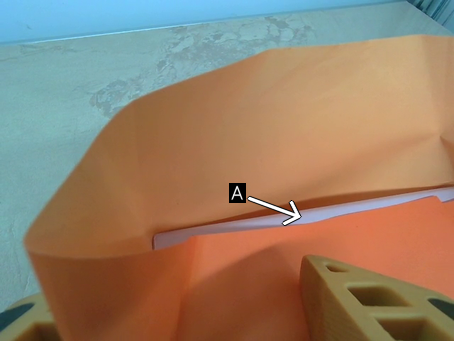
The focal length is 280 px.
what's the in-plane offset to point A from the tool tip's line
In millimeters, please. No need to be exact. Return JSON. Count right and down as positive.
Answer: {"right_mm": 29, "down_mm": -5}
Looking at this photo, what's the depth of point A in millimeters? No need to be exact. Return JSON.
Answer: {"result_mm": 113}
